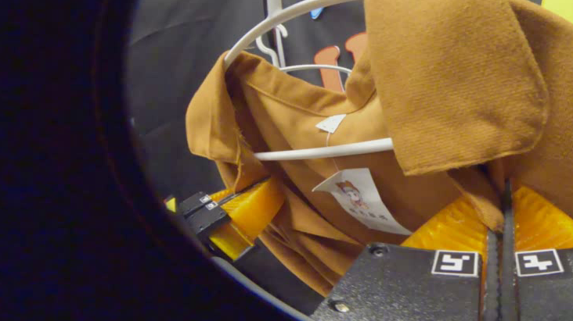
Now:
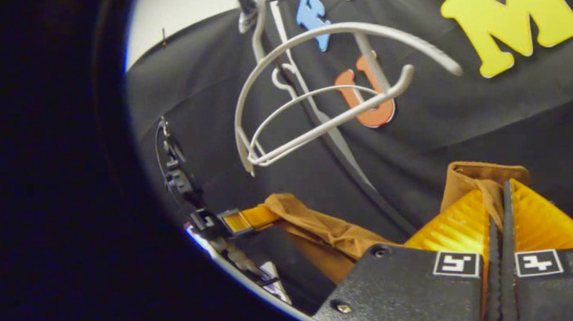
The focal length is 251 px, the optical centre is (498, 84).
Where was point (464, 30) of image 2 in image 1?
hidden
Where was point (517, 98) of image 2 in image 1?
hidden
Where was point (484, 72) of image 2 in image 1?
hidden
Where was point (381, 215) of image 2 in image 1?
hidden
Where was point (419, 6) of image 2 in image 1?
out of view
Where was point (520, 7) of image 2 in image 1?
hidden
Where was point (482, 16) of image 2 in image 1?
hidden
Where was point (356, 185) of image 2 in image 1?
hidden
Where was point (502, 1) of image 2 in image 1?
hidden
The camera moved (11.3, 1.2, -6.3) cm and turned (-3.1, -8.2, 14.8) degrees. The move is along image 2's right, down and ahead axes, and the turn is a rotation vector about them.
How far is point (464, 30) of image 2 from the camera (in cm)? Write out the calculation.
Match in image 1: hidden, so can't triangulate
Depth by eye ~ 74.8 cm
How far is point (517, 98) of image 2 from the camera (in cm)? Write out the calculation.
Match in image 1: hidden, so can't triangulate
Depth by eye ~ 74.7 cm
